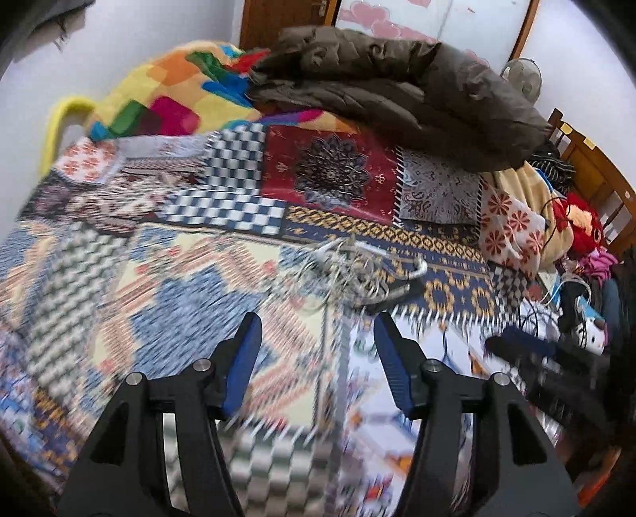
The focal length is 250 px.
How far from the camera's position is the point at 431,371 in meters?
0.07

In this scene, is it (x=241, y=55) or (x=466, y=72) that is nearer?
(x=466, y=72)

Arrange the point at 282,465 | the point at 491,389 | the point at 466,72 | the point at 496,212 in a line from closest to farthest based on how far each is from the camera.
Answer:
the point at 491,389 < the point at 282,465 < the point at 466,72 < the point at 496,212

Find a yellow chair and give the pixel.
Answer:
(56,125)

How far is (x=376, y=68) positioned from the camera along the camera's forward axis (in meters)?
0.27

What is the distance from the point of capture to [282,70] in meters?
0.39

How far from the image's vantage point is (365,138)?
0.33m

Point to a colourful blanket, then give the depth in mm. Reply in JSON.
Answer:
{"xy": [167, 87], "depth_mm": 353}

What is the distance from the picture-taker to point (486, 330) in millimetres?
225

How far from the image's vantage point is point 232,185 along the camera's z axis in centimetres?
35.1

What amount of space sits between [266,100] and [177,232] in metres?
0.33

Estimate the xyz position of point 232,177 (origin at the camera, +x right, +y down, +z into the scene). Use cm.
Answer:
(-13.1, -12.1, 34.5)

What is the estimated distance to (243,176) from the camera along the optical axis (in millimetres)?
345

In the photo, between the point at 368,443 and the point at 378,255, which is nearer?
the point at 368,443

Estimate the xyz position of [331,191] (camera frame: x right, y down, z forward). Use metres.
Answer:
(0.020, -0.097, 0.358)

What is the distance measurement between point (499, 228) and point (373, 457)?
0.36m

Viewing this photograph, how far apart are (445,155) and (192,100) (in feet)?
1.58

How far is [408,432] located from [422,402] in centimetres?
14.6

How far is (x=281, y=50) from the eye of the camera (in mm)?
363
